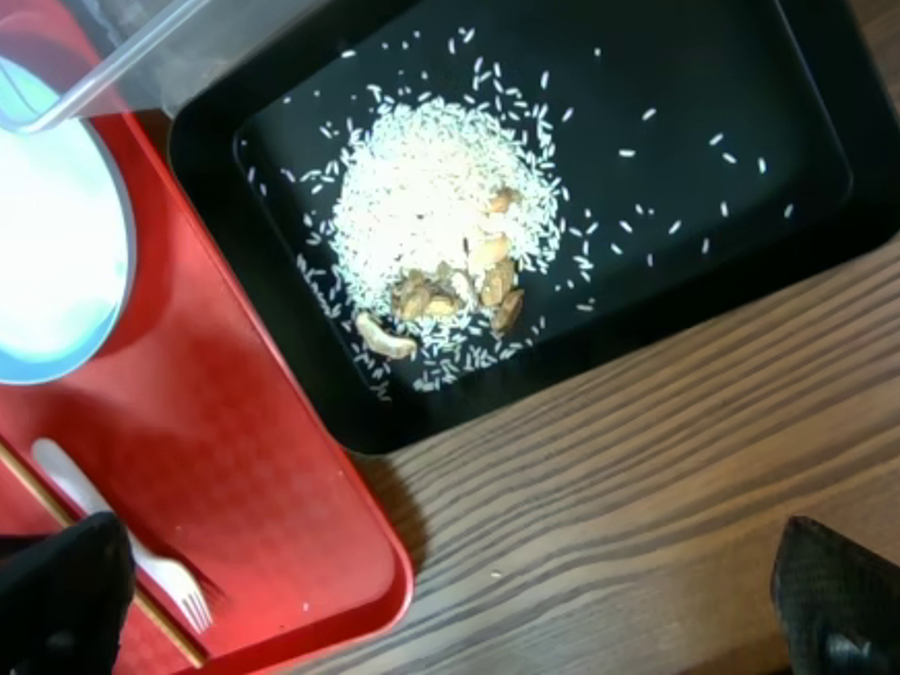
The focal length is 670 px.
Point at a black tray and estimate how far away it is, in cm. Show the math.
Location: (713, 13)
Opposite edges: (233, 268), (847, 8)
Size in the image = √((847 − 233)² + (268 − 8)²) = 667 px
Actual size ≈ 27.7 cm
Depth = focal length × actual size / size in the image = 670 × 27.7 / 667 = 27.8 cm
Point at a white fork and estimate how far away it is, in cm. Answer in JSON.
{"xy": [172, 574], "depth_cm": 42.1}
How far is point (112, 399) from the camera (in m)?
0.399
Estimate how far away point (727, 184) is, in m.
0.289
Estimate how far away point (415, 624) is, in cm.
39.7
